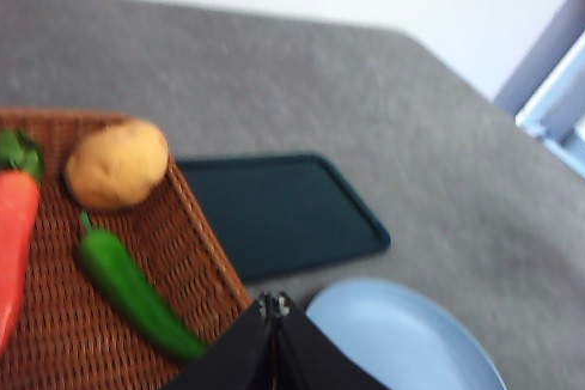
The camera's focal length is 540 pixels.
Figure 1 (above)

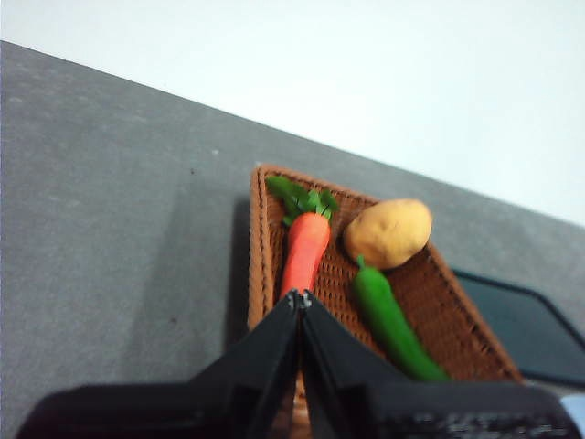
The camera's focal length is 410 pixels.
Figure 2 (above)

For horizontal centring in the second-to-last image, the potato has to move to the right.
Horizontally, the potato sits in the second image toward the right.
